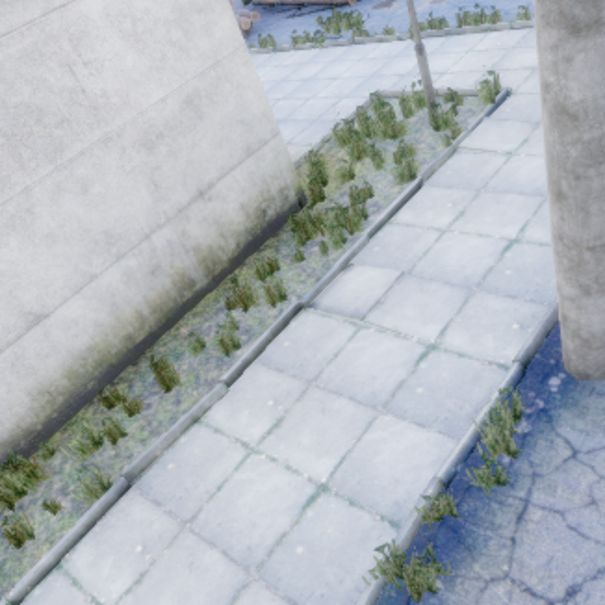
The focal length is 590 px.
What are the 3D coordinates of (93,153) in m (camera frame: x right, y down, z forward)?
(-2.46, -1.75, 7.39)

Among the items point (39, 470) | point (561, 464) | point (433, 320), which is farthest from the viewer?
point (39, 470)

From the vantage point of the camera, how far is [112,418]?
274 inches

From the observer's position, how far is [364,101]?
12360 mm

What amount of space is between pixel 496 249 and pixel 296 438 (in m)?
3.49

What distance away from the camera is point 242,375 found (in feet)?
23.8

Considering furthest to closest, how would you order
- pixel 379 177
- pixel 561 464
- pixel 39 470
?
pixel 379 177, pixel 39 470, pixel 561 464

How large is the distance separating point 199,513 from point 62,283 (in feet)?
11.0

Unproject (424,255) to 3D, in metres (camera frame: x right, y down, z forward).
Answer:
(1.63, -0.61, 7.83)

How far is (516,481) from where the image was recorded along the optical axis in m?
4.88

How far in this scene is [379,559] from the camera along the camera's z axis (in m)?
4.79

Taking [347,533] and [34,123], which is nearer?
[347,533]

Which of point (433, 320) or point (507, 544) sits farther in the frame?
point (433, 320)

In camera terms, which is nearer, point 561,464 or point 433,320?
point 561,464

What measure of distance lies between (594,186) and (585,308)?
1163 millimetres

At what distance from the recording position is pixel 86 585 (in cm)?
567

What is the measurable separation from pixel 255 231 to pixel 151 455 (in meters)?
4.05

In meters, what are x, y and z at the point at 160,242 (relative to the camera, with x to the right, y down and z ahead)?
(-1.89, -0.79, 8.24)

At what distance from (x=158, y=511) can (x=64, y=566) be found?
105 centimetres

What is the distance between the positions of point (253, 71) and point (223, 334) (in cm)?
392

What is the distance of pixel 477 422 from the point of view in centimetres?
531

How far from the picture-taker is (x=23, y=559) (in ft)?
20.4

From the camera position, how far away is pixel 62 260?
7.35 m
